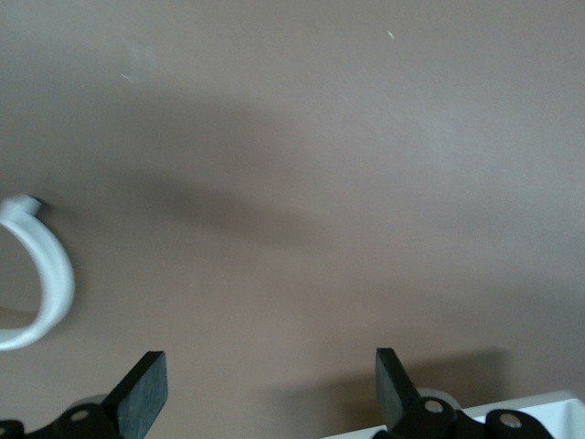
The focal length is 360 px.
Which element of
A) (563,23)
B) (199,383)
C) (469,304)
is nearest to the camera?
(563,23)

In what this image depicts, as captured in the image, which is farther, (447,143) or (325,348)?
(325,348)

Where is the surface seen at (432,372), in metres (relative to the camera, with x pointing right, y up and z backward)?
(0.153, -0.166, -0.392)

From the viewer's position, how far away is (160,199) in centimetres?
33.5

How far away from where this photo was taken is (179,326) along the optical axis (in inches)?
14.83

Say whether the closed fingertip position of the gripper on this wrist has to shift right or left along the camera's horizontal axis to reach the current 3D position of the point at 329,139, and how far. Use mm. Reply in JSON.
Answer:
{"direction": "right", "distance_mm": 41}

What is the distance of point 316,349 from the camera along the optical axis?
0.384 m

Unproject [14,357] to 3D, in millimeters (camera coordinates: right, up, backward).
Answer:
(-313, -149, -392)

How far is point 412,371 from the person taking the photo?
0.392 meters

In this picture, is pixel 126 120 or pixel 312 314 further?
pixel 312 314

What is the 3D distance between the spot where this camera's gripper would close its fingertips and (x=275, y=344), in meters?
0.229

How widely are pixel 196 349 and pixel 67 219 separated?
187 mm

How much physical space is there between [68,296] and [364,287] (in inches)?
12.06

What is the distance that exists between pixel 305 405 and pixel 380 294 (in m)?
0.164

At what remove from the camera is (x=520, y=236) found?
1.125 ft

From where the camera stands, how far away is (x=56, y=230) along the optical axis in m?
0.346

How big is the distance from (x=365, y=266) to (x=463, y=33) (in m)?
0.221

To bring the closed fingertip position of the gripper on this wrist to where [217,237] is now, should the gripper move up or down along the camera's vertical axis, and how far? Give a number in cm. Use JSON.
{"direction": "up", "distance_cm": 4.9}

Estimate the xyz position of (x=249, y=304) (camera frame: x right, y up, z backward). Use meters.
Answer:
(-0.047, -0.084, -0.368)

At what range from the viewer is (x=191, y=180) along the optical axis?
12.96 inches

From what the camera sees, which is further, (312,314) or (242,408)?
(242,408)

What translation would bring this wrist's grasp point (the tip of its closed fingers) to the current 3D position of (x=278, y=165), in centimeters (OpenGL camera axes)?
(-0.5, 11.5, -16.0)

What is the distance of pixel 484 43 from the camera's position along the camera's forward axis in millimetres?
292

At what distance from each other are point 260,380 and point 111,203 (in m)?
0.246

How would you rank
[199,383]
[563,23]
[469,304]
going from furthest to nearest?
[199,383]
[469,304]
[563,23]

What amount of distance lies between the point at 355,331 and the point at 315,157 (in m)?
0.188

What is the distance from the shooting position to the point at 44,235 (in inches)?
13.37
